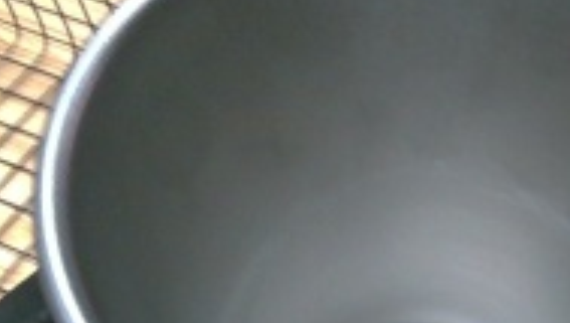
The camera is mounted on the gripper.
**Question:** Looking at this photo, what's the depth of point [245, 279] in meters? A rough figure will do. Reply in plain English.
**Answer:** It's about 0.11 m away.

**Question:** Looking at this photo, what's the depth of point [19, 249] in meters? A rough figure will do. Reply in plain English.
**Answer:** It's about 0.21 m away.

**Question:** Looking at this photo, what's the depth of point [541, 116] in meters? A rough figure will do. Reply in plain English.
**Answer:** It's about 0.11 m away.

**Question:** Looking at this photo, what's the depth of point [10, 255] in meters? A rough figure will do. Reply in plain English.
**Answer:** It's about 0.21 m away.

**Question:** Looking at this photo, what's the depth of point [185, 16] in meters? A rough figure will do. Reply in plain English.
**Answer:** It's about 0.08 m away.

